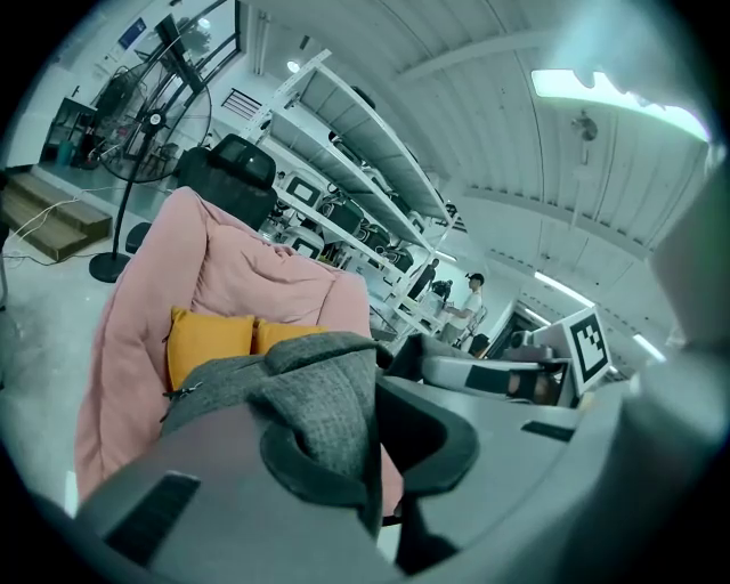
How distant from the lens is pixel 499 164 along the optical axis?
1.56 meters

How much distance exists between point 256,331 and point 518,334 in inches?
20.59

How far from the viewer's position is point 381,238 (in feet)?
5.34

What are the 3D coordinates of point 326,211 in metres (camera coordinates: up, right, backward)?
(0.656, -0.313, -1.318)

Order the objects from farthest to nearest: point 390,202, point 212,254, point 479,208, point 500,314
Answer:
point 500,314
point 479,208
point 390,202
point 212,254

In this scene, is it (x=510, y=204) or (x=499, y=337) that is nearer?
(x=510, y=204)

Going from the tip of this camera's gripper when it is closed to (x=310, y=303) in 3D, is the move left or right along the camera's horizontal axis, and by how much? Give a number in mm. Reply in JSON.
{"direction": "left", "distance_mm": 175}

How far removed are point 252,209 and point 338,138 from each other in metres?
0.93

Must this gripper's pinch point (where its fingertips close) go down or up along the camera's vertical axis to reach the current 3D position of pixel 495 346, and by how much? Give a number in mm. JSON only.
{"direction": "down", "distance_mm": 2013}

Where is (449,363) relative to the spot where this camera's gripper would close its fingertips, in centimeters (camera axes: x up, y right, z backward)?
(-1.0, 6.7, -2.7)

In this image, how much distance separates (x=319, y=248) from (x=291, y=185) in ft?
1.75

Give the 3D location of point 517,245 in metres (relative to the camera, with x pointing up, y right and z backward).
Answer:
(0.922, 3.040, -2.736)

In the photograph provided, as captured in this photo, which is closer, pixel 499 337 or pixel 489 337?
pixel 489 337

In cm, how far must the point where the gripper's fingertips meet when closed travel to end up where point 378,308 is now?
171.6

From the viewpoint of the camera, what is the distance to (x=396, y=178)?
5.336ft

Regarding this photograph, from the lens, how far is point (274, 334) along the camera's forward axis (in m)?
0.40

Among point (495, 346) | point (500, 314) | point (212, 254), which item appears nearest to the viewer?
point (212, 254)

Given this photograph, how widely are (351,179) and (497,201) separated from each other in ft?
7.12

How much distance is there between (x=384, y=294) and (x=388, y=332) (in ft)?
3.52

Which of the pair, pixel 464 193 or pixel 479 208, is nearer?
pixel 464 193

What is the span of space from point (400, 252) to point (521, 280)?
395.9 centimetres

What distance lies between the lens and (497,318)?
396.5cm

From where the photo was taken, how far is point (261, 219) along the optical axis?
2.734 feet

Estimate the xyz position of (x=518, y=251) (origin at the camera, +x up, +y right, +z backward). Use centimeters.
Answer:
(84.1, 318.9, -285.4)

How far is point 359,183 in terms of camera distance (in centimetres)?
127.4

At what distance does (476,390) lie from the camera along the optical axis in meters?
0.12

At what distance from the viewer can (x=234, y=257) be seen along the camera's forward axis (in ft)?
1.14
